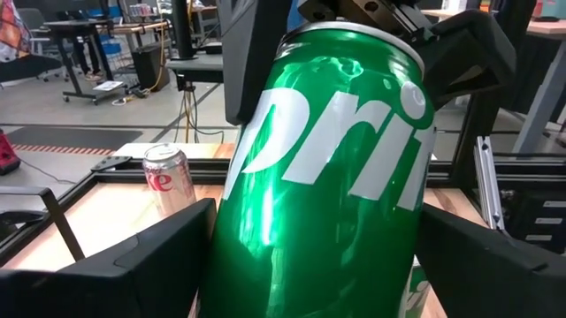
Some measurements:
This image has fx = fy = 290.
- Suppose the green Sprite can at <319, 212> stays put and the red-lettered can at <165, 166> gets nudged away from it. Seen from the camera, does the red-lettered can at <165, 166> slide right or left?
- left
- Between the claim that the green Sprite can at <319, 212> is further left than the red-lettered can at <165, 166> and the claim that the red-lettered can at <165, 166> is further left than the green Sprite can at <319, 212>, which is mistaken, the first claim or the second claim?
- the first claim
- With one ping from a sonar on the camera, would it pick up the echo off the red-lettered can at <165, 166> before the one off the green Sprite can at <319, 212>?
- no
- Cutting a taut straight cable from the camera to each object, which object, the red-lettered can at <165, 166> or the green Sprite can at <319, 212>, gets the shorter cable?
- the green Sprite can
